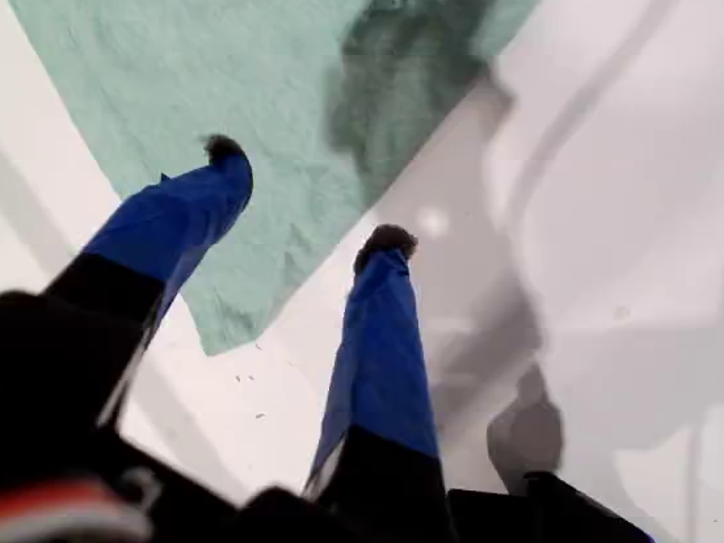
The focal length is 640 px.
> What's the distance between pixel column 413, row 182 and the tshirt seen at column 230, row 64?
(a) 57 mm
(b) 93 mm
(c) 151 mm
(b) 93 mm
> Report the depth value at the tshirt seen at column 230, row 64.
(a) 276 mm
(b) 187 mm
(a) 276 mm
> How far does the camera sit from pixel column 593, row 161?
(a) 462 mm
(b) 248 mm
(b) 248 mm
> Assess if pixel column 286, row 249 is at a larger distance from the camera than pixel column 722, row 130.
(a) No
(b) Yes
(b) Yes
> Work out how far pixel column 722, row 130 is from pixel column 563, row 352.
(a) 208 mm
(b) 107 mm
(b) 107 mm
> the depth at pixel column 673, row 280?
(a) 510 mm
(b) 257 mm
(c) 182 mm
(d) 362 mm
(b) 257 mm
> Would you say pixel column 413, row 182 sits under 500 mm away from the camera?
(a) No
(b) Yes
(b) Yes
